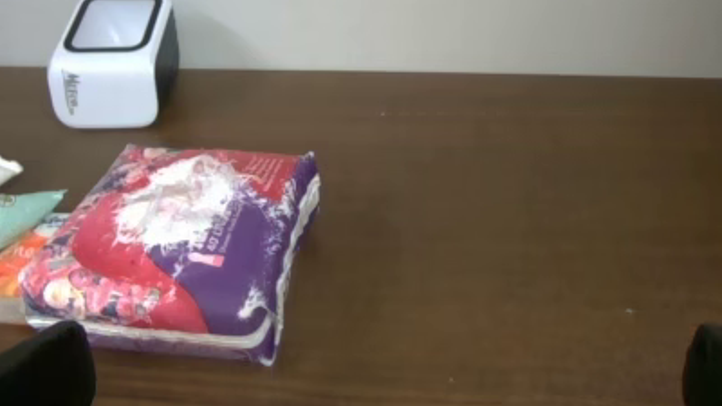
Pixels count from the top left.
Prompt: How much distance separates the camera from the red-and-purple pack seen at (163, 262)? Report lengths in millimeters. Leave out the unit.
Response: 276

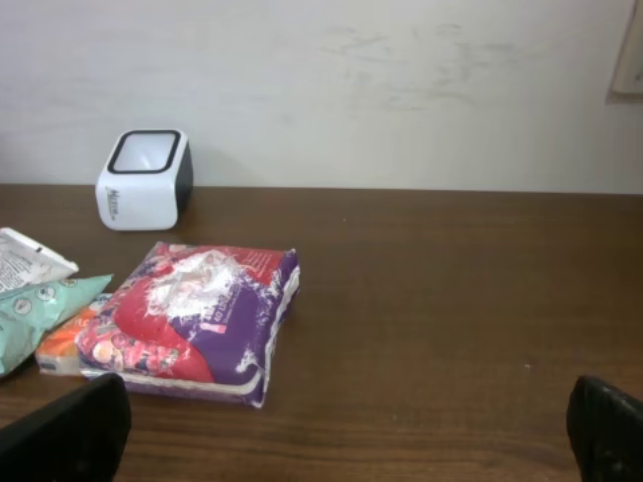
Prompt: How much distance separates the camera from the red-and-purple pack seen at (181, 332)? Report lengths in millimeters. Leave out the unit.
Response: 275

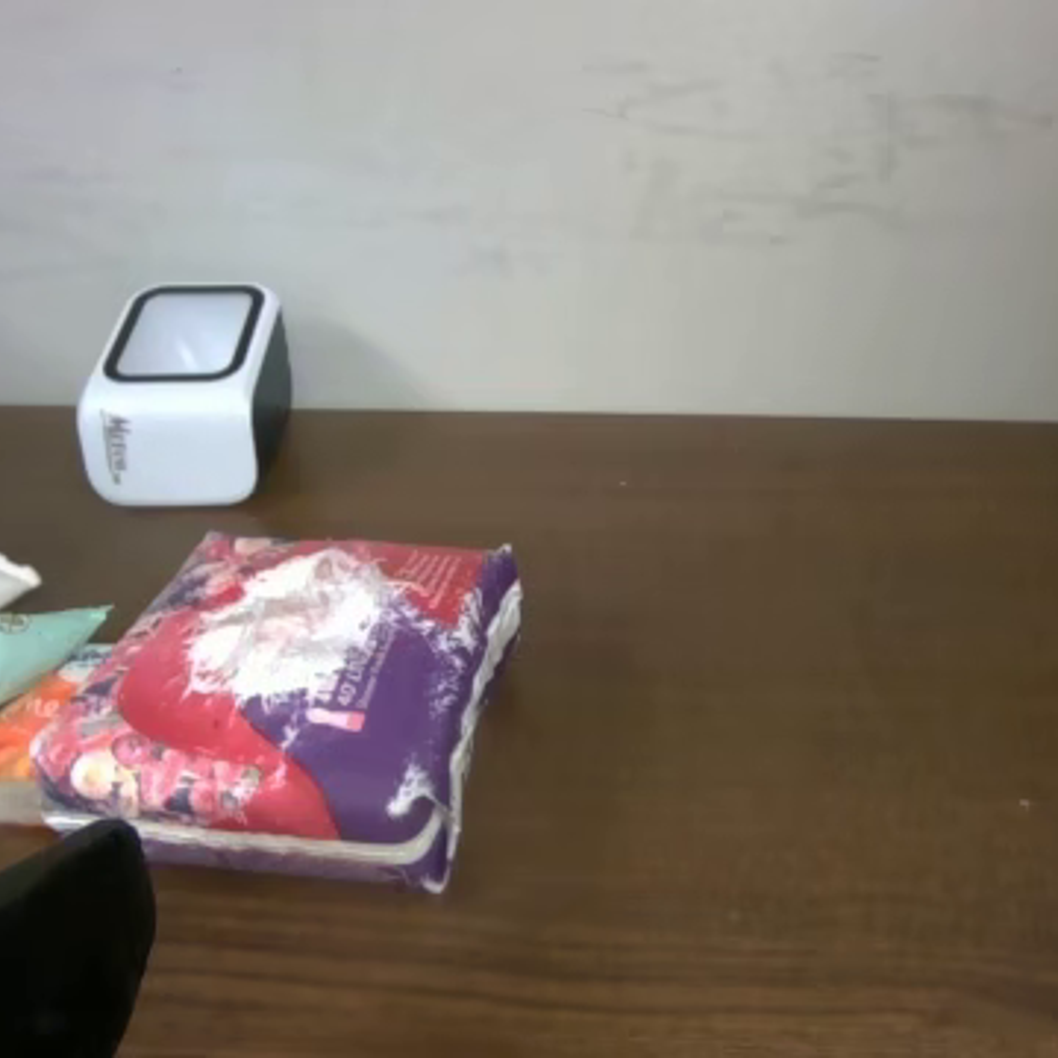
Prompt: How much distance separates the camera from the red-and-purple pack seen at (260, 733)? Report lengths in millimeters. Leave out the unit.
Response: 274

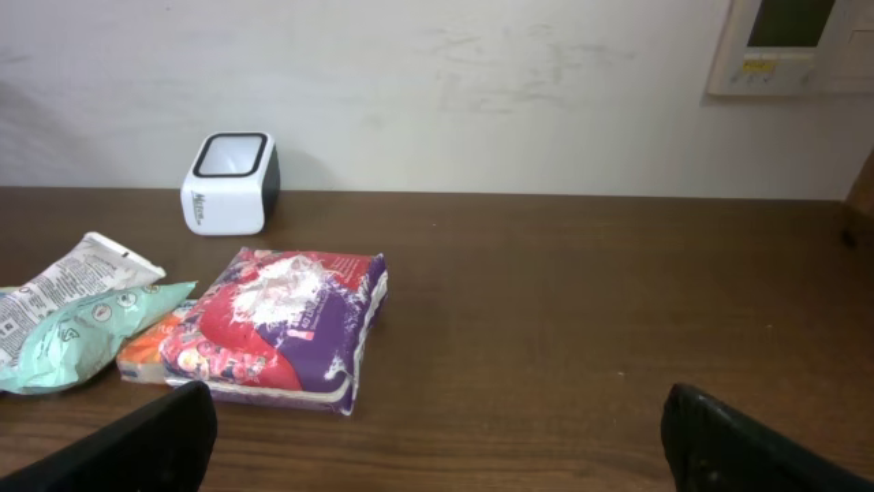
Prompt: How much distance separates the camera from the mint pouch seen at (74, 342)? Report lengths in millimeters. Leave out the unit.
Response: 289

